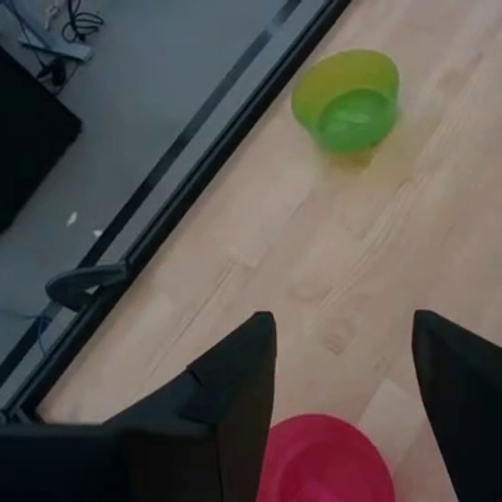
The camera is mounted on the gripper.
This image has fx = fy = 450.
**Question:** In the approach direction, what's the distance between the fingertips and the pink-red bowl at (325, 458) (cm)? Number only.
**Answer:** 18.9

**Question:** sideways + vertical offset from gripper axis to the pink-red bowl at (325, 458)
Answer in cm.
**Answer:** 0.4 right, then 22.2 down

